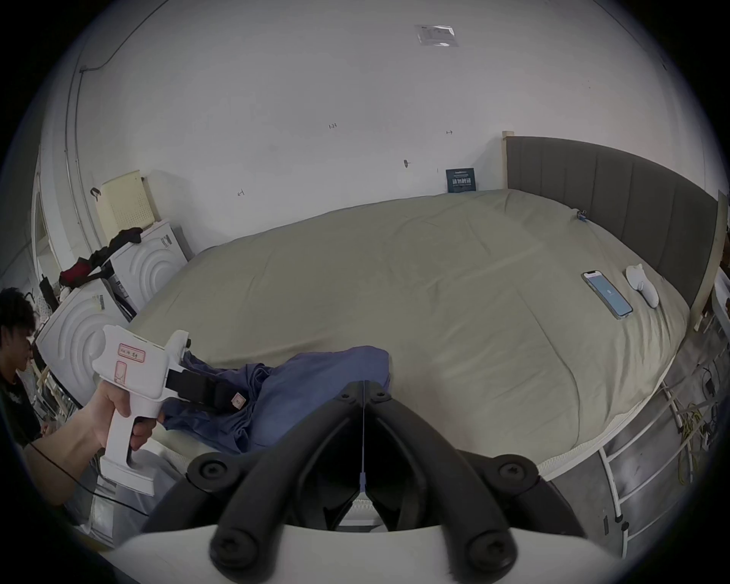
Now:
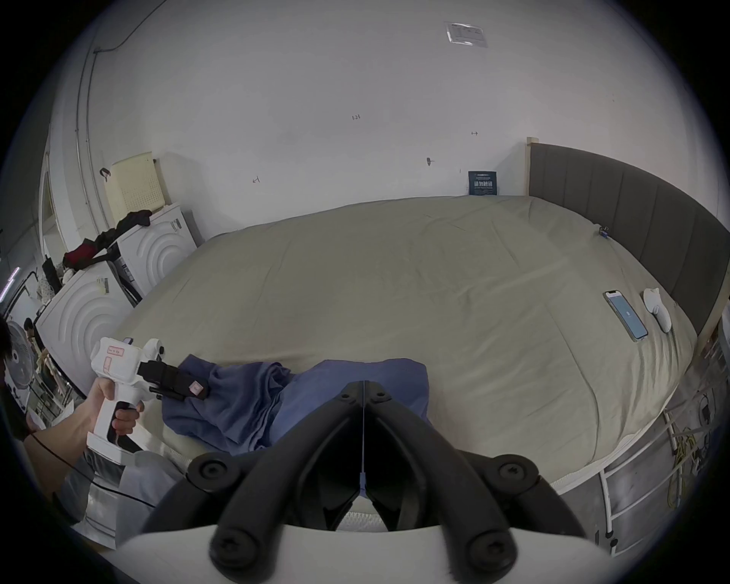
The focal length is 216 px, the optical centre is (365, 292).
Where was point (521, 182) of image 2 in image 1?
[499, 176]
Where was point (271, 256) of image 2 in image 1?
[256, 265]
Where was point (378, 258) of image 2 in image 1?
[353, 259]
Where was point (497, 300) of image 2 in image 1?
[466, 288]
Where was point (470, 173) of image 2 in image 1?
[448, 172]
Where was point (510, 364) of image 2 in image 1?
[477, 348]
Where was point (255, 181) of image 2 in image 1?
[240, 194]
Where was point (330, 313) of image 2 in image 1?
[307, 312]
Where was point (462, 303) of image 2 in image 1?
[430, 294]
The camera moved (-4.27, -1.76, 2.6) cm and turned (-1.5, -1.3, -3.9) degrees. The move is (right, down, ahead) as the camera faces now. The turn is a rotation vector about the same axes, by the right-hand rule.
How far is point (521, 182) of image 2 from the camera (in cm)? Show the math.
In image 1: (499, 176)
Lens distortion: too large to triangulate
Depth ≈ 95.1 cm
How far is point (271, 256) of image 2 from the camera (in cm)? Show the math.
In image 1: (256, 265)
Lens distortion: too large to triangulate
Depth ≈ 66.7 cm
